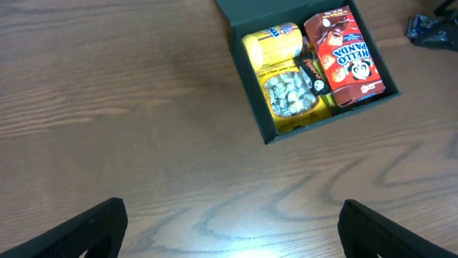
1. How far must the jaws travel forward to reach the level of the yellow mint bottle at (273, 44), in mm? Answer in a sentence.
The yellow mint bottle at (273, 44) lies ahead of the gripper tips, along the gripper axis, by 304 millimetres.
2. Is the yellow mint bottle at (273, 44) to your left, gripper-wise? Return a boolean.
False
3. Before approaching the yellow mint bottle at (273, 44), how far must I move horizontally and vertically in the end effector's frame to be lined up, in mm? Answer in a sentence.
Aligning the claw with the yellow mint bottle at (273, 44) in the end effector's frame takes 65 millimetres to the right and 33 millimetres up.
